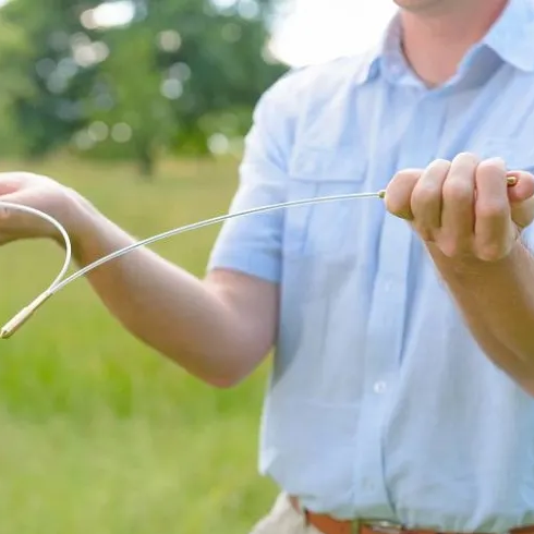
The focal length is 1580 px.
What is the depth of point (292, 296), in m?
1.915
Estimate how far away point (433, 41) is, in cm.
183.9
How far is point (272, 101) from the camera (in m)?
1.980
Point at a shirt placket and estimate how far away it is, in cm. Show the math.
Pixel: (391, 317)
Edges: (365, 507), (424, 98)
Size in the image = sqrt((424 - 365)^2 + (507 - 98)^2) = 413 px
True size: about 47.4 cm
Depth = focal length * true size / size in the image = 1580 * 47.4 / 413 = 181.3 cm
